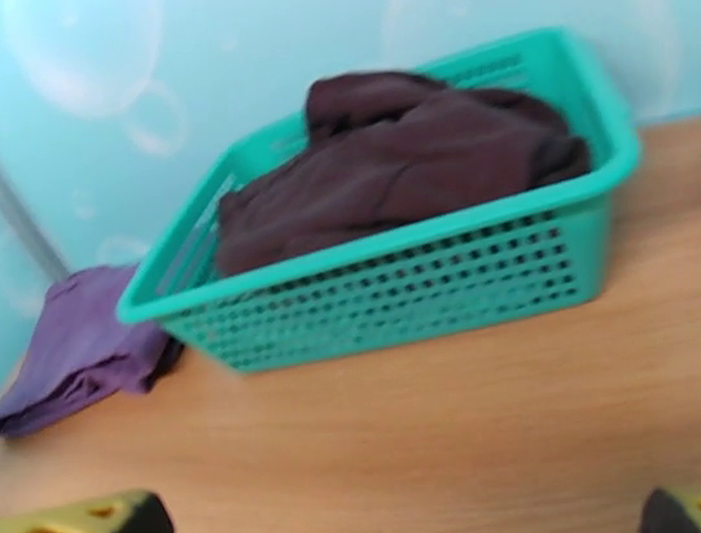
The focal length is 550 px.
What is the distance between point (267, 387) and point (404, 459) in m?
0.138

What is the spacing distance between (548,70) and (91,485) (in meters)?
0.521

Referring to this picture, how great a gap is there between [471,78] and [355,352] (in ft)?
0.828

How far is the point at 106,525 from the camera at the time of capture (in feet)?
0.248

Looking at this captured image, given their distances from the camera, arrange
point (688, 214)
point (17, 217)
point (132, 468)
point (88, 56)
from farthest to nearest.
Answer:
point (17, 217)
point (88, 56)
point (132, 468)
point (688, 214)

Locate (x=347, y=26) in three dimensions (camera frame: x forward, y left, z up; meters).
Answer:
(0.481, 0.006, 0.226)

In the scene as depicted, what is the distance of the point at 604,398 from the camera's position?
0.829 ft

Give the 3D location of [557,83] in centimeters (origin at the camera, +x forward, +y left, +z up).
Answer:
(40.7, -16.8, 15.1)

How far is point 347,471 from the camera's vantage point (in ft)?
0.980

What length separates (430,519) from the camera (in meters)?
0.250

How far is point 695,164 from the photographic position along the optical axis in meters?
0.348

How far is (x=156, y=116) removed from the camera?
1.997ft

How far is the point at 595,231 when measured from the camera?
258mm

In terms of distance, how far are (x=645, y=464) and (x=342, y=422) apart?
0.600ft

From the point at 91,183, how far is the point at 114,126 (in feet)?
0.397

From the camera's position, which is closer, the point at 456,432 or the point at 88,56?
the point at 456,432

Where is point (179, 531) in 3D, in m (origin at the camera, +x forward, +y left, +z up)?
(0.316, 0.118, -0.174)

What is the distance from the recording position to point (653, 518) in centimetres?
8.2

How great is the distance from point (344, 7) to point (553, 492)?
437 millimetres

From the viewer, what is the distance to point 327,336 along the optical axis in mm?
350

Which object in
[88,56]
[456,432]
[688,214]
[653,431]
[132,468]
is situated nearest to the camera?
[653,431]

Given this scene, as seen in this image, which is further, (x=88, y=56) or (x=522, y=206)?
(x=88, y=56)

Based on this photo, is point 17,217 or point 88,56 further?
point 17,217
